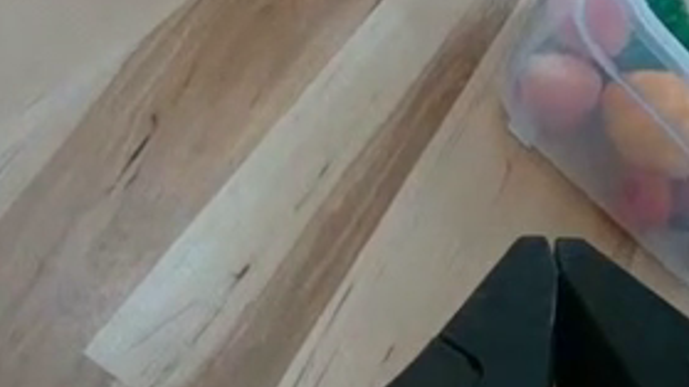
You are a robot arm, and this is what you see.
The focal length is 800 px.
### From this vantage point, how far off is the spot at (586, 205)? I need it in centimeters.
30.7

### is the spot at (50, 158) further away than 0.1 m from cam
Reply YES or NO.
YES

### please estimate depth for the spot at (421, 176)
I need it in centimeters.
27.0

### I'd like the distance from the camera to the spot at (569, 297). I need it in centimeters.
8.4

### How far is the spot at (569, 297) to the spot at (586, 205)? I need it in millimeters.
235

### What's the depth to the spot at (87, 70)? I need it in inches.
8.9

